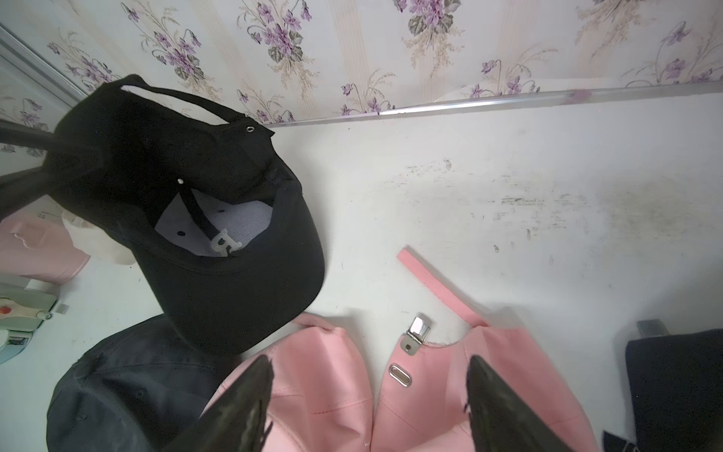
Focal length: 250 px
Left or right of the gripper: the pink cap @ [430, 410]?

right

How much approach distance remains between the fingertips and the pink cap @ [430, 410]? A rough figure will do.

7 centimetres

